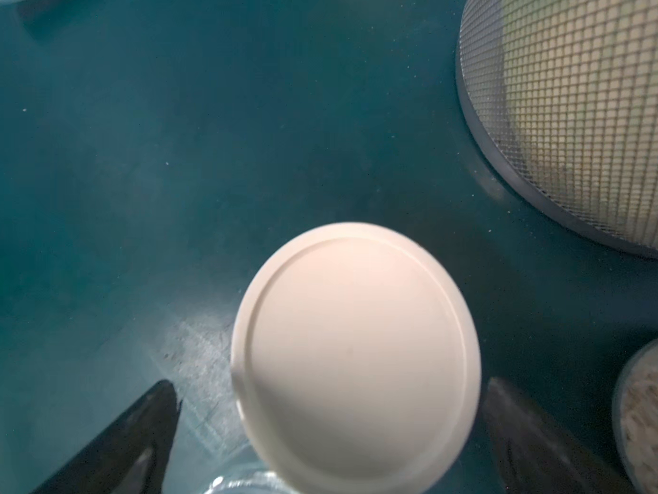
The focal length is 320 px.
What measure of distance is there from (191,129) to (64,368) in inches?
6.23

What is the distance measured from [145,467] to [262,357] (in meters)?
0.039

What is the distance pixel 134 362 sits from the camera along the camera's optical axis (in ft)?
0.624

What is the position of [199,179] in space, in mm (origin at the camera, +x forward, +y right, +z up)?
(207, -86, 42)

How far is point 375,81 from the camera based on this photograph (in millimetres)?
207

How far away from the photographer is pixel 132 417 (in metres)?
0.080

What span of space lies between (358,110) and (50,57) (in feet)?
0.836

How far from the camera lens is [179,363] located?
0.613 feet

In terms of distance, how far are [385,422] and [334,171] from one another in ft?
0.443

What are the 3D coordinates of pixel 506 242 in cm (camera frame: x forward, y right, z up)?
(18.0, 9.9, 0.3)

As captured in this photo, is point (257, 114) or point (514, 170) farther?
point (257, 114)

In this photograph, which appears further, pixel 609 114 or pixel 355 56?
pixel 355 56

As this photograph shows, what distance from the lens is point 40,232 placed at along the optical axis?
0.698ft

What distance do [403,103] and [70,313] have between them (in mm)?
244

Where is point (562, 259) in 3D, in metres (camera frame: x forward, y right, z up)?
(0.175, 0.125, -0.005)

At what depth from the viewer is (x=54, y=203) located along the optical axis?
0.216m

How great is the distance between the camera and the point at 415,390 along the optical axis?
0.104 meters

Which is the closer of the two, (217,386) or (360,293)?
(360,293)

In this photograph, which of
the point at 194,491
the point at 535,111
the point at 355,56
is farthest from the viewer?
the point at 355,56

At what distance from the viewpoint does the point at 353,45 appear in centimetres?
21.3

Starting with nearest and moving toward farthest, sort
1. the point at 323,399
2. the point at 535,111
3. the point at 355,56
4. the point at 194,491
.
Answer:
the point at 323,399
the point at 535,111
the point at 194,491
the point at 355,56

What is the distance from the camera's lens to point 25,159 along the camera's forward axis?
226mm

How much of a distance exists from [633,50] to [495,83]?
65 mm
